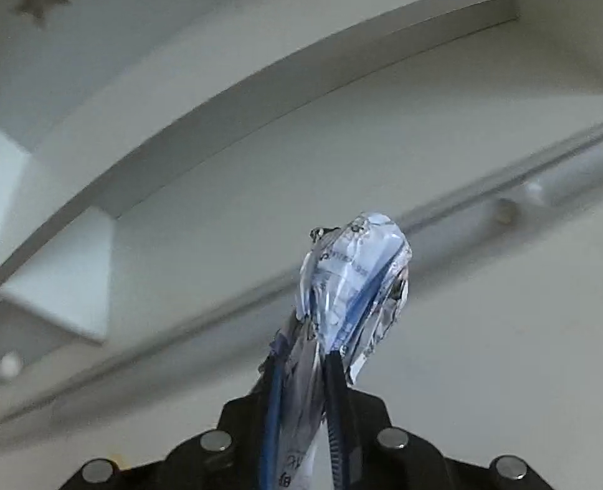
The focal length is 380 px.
Q: Are the camera and the crumpled blue-and-silver wrapper located at [351, 291] more than 260 millimeters apart? True or false?
A: False.
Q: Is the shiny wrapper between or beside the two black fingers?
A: Between
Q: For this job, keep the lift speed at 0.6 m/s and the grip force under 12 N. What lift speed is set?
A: The lift speed is set to 0.6 m/s.
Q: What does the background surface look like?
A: Plain, pale grey or off-white
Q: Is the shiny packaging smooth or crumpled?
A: Crumpled
